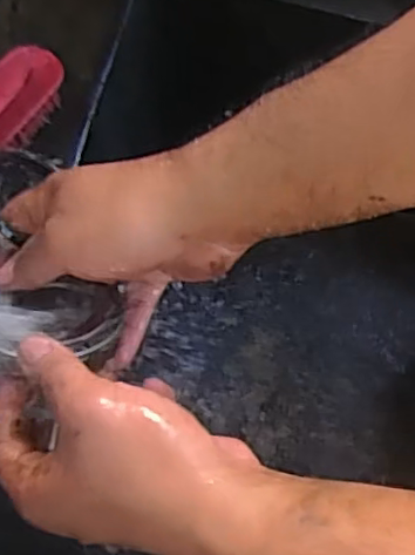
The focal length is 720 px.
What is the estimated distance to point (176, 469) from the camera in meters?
0.289

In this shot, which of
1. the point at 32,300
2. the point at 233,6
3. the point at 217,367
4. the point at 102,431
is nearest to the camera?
the point at 102,431

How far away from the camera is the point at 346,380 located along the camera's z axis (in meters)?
1.040

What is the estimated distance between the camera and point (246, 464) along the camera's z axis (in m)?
0.305

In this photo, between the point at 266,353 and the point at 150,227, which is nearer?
the point at 150,227

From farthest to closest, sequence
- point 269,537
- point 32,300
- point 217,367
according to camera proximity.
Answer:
point 217,367 → point 32,300 → point 269,537

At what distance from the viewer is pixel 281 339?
1.058 meters

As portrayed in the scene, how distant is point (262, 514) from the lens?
0.901 feet

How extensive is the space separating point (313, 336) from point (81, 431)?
0.785 metres

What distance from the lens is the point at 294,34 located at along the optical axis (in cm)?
71.9

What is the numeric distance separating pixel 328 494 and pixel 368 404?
0.777m

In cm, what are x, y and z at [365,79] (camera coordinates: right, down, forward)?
(6.1, -7.7, 27.9)

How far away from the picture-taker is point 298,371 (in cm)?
104.8

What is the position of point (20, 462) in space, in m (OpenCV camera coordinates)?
(-0.084, 0.083, 0.334)

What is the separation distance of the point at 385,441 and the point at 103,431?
781mm

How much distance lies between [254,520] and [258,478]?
2.3 centimetres

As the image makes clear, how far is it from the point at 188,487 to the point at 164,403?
4.1 centimetres

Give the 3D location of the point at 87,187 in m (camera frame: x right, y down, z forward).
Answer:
(-0.055, -0.041, 0.340)

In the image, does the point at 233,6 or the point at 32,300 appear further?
the point at 233,6

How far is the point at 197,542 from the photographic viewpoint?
0.276 metres

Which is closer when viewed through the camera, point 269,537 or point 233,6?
point 269,537

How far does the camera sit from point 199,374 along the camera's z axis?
1.046m

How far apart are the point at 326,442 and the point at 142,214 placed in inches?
30.43
